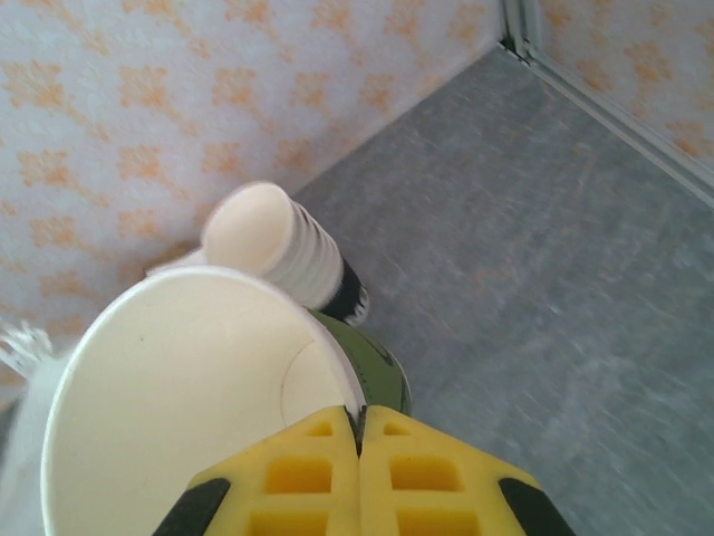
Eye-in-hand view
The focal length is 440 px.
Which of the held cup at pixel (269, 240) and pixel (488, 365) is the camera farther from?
pixel (488, 365)
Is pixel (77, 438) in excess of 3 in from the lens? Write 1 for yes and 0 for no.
1
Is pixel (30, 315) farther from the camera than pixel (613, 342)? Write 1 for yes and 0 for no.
1
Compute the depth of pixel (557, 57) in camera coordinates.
approximately 22.3 in
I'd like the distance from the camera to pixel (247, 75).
approximately 19.5 in
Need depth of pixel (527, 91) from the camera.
approximately 20.8 in
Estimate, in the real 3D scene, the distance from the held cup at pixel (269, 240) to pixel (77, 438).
approximately 9.3 in
